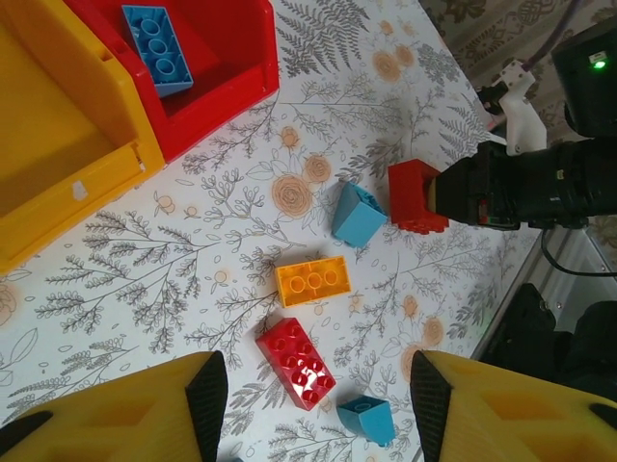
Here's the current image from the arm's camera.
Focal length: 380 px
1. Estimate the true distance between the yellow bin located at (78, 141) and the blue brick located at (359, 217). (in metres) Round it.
Just about 0.22 metres.
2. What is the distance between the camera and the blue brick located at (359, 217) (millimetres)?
Approximately 328 millimetres.
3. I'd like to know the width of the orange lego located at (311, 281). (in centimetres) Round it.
The orange lego located at (311, 281): about 3 centimetres.
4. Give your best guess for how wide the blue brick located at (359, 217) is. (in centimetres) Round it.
Somewhere near 4 centimetres.
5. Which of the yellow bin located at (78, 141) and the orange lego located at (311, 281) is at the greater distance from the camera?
The orange lego lies farther out.
